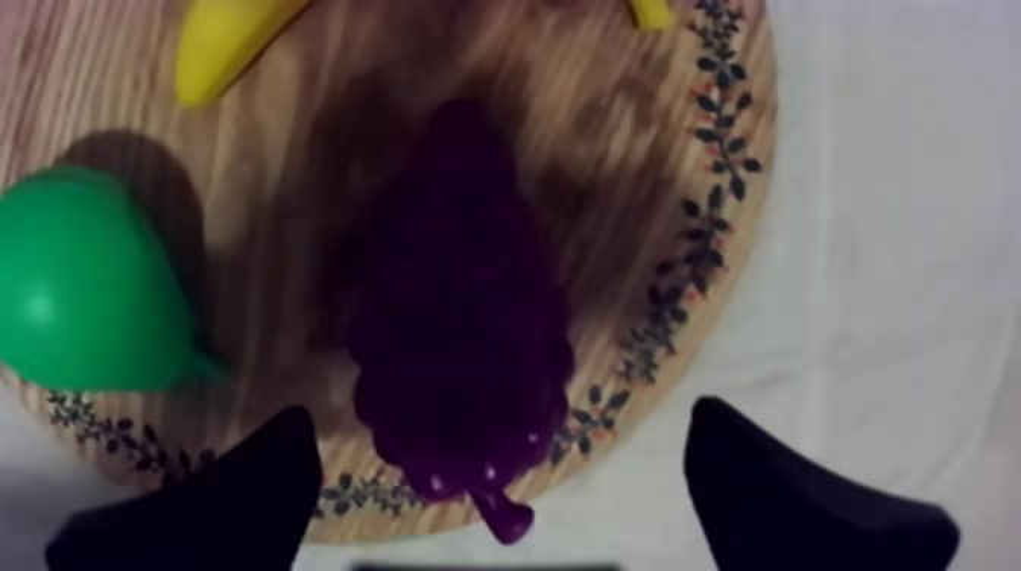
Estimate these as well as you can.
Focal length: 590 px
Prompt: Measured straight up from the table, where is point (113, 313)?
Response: 5 cm

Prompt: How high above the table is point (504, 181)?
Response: 3 cm

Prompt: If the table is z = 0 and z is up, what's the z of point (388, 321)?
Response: 4 cm

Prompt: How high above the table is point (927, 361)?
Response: 0 cm

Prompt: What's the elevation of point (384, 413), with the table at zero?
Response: 4 cm

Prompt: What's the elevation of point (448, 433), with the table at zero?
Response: 5 cm

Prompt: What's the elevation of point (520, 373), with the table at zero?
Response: 5 cm

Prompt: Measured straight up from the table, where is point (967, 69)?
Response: 0 cm

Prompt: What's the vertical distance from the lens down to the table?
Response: 18 cm

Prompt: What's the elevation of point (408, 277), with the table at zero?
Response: 4 cm

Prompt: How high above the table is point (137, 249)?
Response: 4 cm

